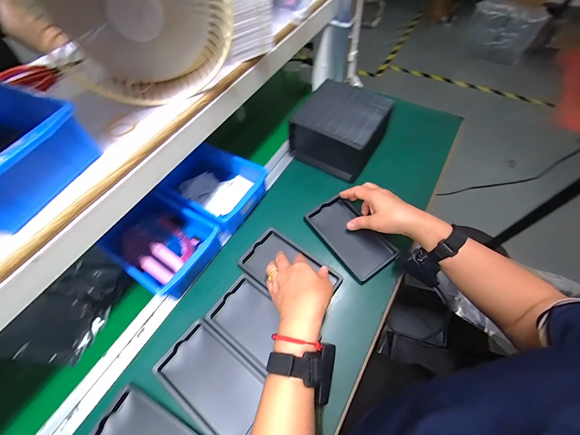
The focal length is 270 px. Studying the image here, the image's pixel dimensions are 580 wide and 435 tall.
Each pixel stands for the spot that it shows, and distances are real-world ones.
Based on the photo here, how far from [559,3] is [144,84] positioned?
2698 millimetres

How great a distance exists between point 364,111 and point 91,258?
1.916 ft

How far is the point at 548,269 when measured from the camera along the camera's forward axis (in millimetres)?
998

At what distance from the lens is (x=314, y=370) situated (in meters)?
0.307

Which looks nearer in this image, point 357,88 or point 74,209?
point 74,209

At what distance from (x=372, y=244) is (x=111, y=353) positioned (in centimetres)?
45.4

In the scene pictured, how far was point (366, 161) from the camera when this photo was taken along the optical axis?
54.1cm

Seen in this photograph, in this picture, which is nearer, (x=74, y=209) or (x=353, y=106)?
(x=74, y=209)

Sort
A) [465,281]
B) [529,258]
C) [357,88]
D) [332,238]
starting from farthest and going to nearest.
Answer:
[529,258]
[357,88]
[332,238]
[465,281]

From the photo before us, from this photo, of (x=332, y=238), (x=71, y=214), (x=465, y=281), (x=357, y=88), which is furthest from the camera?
(x=357, y=88)

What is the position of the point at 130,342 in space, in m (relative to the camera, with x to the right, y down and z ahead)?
(-0.246, 0.194, 0.420)

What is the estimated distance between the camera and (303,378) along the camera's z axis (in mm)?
299

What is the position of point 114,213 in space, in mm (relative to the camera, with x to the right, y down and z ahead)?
(-261, -6, 404)

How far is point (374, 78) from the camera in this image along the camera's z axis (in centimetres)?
200.4

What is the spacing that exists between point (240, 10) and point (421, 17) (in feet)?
8.390

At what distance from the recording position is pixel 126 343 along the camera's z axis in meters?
0.420

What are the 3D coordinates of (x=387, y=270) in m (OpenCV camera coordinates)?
(0.163, 0.088, 0.450)

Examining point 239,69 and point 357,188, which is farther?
point 357,188

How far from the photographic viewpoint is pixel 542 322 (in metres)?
0.311

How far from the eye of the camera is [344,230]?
50.6 cm

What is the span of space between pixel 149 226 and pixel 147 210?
2.8 cm

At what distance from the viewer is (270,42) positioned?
15.89 inches

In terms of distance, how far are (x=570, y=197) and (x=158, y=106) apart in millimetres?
1052
